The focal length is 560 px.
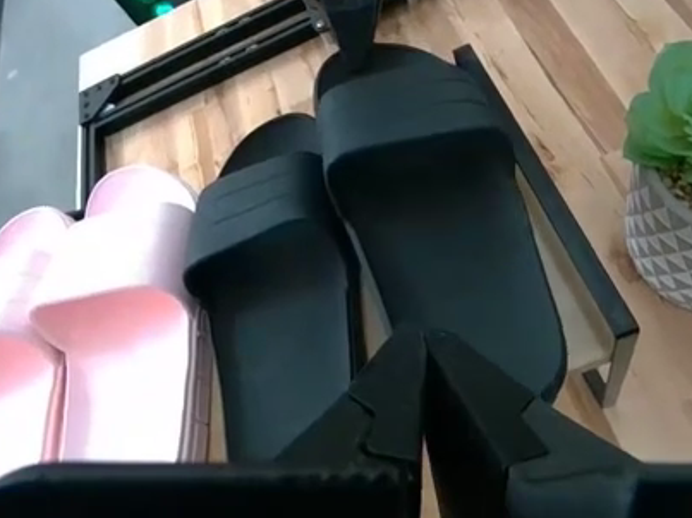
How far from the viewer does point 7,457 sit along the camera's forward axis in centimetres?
33.5

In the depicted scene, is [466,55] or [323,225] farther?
[466,55]

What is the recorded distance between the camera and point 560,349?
244 millimetres

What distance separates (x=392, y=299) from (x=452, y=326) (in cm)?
3.2

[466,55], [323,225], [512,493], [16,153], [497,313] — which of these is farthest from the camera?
[16,153]

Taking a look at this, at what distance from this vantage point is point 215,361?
0.341m

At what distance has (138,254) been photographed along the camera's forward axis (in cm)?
32.7

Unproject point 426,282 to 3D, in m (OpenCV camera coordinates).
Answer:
(0.040, 0.011, 0.270)

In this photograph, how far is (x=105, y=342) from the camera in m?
0.340

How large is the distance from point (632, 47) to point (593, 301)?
1.225 ft

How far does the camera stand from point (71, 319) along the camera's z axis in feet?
1.083

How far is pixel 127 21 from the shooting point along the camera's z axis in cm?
255.3

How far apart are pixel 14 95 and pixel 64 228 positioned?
2694 millimetres

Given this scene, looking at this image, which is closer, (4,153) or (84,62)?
(84,62)

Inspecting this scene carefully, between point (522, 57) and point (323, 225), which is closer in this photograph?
point (323, 225)

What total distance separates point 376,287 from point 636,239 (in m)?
0.219

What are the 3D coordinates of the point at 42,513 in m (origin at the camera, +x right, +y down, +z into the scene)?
(-0.019, 0.016, 0.035)

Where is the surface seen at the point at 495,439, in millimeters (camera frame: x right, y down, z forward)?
(17, 21, 63)

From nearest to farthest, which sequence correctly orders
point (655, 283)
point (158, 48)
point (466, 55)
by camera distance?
point (466, 55) → point (655, 283) → point (158, 48)

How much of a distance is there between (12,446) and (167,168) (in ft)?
1.271

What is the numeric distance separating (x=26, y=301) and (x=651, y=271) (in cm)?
41.5

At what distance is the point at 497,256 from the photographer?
26.5cm

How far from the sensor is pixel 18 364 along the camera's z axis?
1.138 feet
